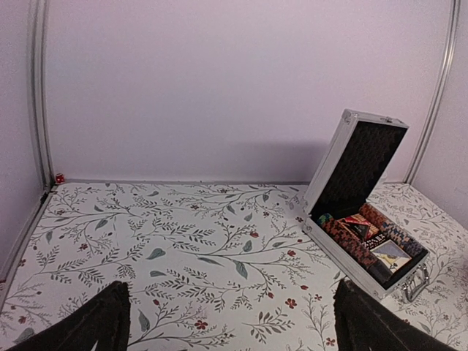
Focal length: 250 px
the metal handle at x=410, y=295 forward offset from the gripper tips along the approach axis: 13 cm.
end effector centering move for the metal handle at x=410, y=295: Right 31 cm / down 24 cm.
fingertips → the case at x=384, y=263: 37 cm.
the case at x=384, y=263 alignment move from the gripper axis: Right 25 cm / down 20 cm.
